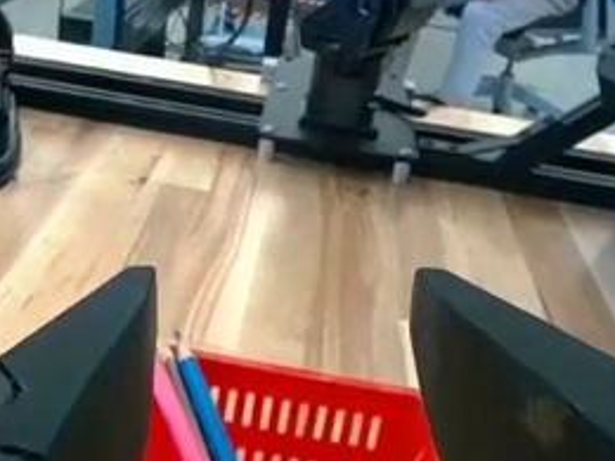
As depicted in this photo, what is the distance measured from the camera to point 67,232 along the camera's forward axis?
0.460 metres

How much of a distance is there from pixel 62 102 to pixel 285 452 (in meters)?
0.409

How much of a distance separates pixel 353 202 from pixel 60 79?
0.288 m

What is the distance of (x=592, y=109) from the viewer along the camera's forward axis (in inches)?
23.22

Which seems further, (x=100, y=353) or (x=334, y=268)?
(x=334, y=268)

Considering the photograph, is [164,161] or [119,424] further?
[164,161]

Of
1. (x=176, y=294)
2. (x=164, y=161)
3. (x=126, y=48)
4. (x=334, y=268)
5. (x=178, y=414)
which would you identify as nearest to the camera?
(x=178, y=414)

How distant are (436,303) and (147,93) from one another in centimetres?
59.4

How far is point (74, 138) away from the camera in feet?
1.904

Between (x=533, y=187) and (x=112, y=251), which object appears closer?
(x=112, y=251)

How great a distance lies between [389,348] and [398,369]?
17mm

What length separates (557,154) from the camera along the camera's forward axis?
611 millimetres

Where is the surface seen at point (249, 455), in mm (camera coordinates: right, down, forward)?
(-24, 88, 309)

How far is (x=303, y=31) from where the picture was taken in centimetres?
58.5

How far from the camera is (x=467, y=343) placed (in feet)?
0.292

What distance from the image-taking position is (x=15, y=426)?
6.1 cm

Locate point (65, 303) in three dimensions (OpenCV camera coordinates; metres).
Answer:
(-0.129, 0.039, 0.400)

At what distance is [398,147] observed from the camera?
23.78 inches

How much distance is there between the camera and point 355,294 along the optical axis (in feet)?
1.508

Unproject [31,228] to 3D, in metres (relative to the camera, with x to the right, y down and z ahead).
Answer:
(-0.170, -0.001, 0.458)

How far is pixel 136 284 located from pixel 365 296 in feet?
1.210

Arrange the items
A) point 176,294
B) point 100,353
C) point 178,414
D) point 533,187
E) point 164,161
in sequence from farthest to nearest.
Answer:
point 533,187, point 164,161, point 176,294, point 178,414, point 100,353

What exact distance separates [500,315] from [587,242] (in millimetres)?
511
